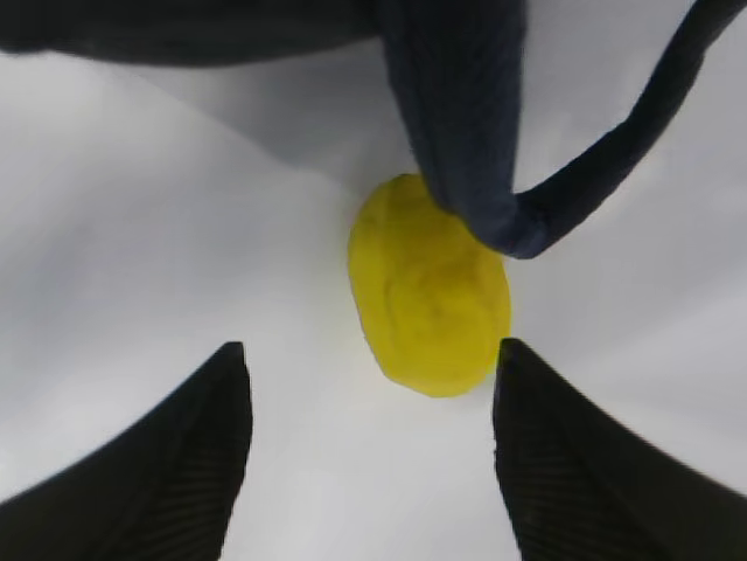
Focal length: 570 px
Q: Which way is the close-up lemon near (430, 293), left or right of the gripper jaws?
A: Right, I think.
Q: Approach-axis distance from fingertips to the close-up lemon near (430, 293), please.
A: About 0.055 m along the axis.
